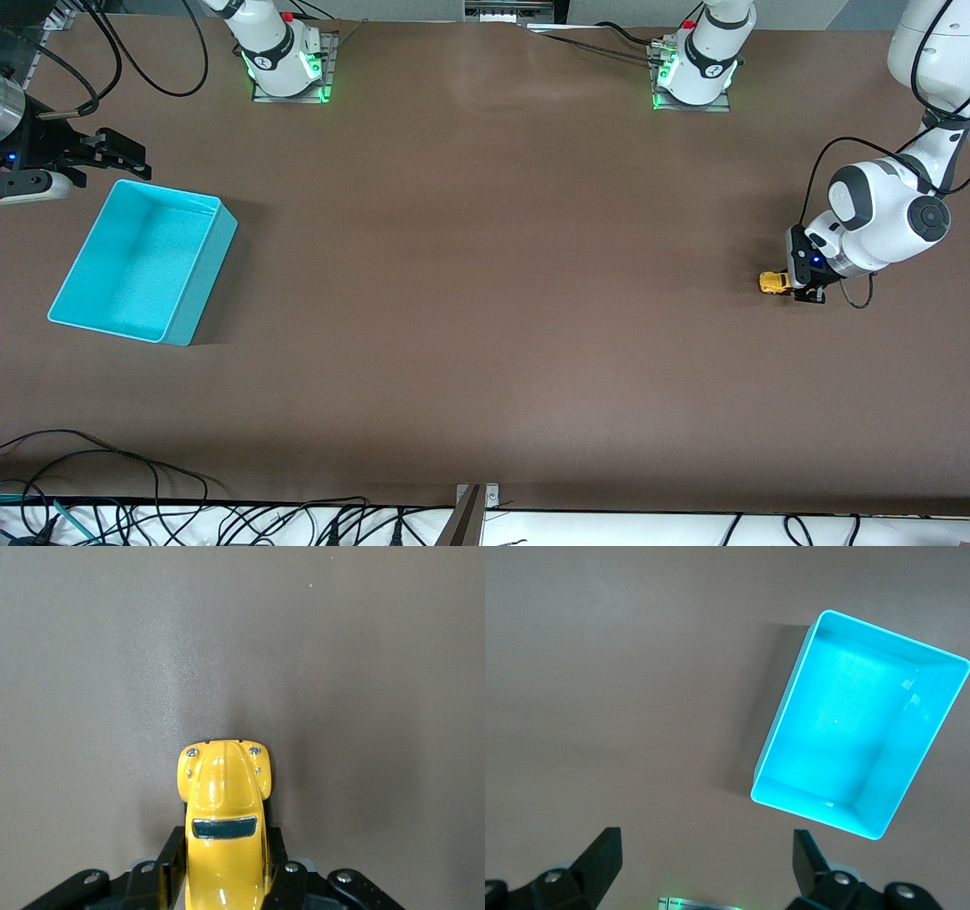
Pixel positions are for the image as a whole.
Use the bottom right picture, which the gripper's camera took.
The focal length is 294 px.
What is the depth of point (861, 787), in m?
0.587
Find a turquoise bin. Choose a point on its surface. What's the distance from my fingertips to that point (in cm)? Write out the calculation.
Where the fingertips would meet: pixel (709, 835), depth ≈ 16.4 cm
Turquoise bin: pixel (849, 729), depth ≈ 56.2 cm
Forward = object depth − fingertip depth = 56.2 − 16.4 = 39.8 cm
Right of the fingertips ≈ 24.2 cm
Down from the fingertips ≈ -6.0 cm
Distance = √(forward² + right² + down²) = √(39.8² + 24.2² + (-6.0)²) = 47.0 cm
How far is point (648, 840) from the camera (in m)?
0.638
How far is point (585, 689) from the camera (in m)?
0.563
